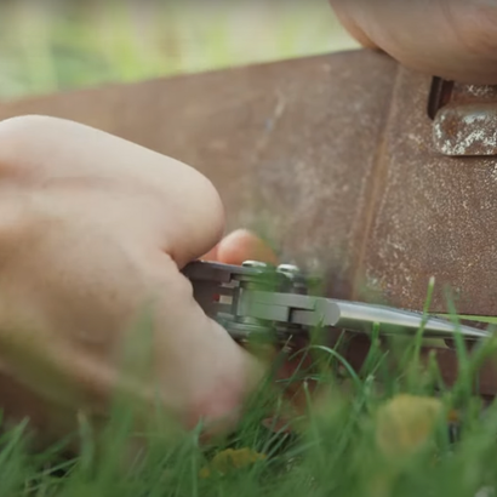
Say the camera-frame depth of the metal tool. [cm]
about 34.6 cm

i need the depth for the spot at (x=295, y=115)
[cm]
about 45.7 cm

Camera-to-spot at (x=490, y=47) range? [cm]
about 35.5 cm

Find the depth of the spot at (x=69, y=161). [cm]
about 33.3 cm

